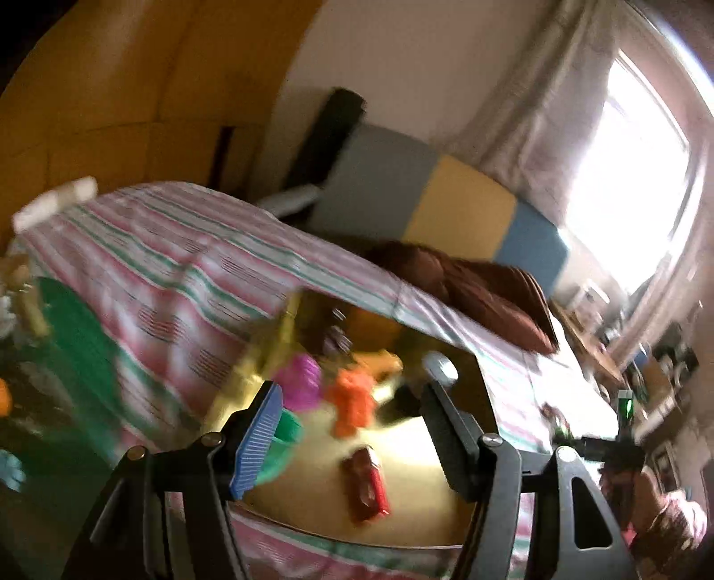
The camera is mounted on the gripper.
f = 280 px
[request] Identify whichever of the box at (415, 451) and the point at (269, 166) lies farther from the camera.
[reply] The point at (269, 166)
[request] what is distance of the point at (436, 239) to the camera
(Unit: mm)
[reply] 1033 millimeters
[request] Can you measure the box at (415, 451) to the point at (191, 214)? (Unit: mm)
[reply] 591 millimeters
[request] I need the actual distance from the point at (269, 166) to the point at (436, 239), not the on-screen one. (Unit: mm)
[reply] 964 millimeters
[request] How far is the point at (566, 346) from me, looking through this camera? (Unit: mm)
[reply] 750 millimeters
